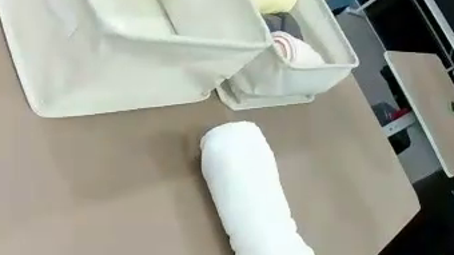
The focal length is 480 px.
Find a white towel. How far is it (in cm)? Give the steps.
Pixel: (257, 210)
Endpoints: (220, 222), (286, 197)
Span in pixels = sqrt((286 - 220)**2 + (222 - 197)**2) = 71 px
Physical span ~ 8.1 cm
Depth = focal length * physical span / span in pixels = 480 * 8.1 / 71 = 54.8 cm
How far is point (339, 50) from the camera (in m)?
0.854
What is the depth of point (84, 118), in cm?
48.8
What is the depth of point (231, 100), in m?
0.695
